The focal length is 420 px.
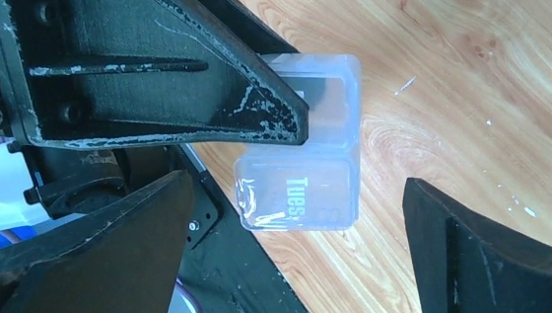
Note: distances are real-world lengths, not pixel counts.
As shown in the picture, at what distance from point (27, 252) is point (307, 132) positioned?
2.95 inches

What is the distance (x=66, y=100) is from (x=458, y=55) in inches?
10.96

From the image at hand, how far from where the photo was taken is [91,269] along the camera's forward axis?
0.088 m

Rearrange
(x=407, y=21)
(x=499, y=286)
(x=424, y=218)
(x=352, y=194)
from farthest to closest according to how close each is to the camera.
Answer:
(x=407, y=21), (x=352, y=194), (x=424, y=218), (x=499, y=286)

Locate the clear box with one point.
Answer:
(304, 183)

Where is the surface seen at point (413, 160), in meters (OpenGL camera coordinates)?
(0.113, -0.003, -0.338)

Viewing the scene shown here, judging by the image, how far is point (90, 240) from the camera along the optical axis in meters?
0.090

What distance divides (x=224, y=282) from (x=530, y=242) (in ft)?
1.350

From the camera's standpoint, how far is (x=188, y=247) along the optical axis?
482 millimetres

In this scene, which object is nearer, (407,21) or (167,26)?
(167,26)

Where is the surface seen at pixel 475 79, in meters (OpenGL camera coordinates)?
(0.151, 0.058, -0.305)

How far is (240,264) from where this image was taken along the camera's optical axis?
0.451 metres

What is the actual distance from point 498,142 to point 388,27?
127 millimetres

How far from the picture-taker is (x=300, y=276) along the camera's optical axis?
409mm

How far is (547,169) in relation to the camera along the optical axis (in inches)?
11.11

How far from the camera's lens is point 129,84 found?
12.9 cm

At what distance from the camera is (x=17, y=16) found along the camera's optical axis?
4.39 inches

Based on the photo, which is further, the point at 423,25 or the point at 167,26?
the point at 423,25
